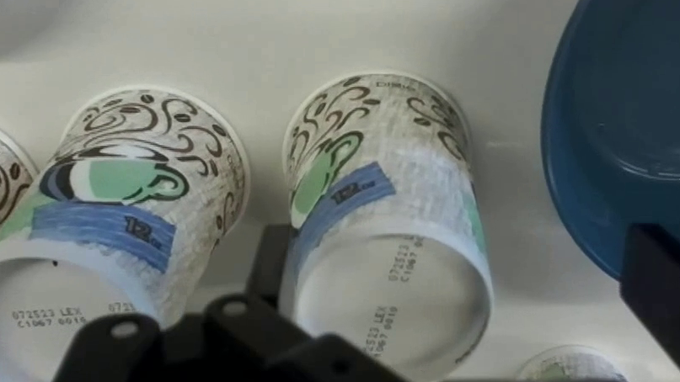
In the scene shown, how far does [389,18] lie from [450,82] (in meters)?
0.040

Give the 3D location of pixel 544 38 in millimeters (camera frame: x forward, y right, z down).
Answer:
(264, 89, -66)

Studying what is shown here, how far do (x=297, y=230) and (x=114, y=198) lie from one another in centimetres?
6.2

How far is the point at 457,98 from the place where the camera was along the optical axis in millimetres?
277

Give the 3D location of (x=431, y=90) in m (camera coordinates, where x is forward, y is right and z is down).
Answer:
(0.270, 0.040, -0.044)

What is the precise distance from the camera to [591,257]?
0.235 meters

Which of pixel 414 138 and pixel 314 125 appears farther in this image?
pixel 314 125

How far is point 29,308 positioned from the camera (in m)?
0.189

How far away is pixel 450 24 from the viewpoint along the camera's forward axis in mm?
261

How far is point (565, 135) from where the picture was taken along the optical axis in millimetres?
252

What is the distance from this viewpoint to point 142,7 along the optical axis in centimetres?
25.8

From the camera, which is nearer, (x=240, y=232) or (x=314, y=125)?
(x=314, y=125)

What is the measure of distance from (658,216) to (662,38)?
79 mm

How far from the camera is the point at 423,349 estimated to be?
0.199 meters

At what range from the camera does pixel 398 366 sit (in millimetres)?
203

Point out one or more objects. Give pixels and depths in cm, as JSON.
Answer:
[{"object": "bowl-side paper cup", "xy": [383, 172], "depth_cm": 20.1}]

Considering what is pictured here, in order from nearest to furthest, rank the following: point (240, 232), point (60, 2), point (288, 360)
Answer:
point (288, 360) → point (60, 2) → point (240, 232)

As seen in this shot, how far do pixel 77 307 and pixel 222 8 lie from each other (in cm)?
13.5
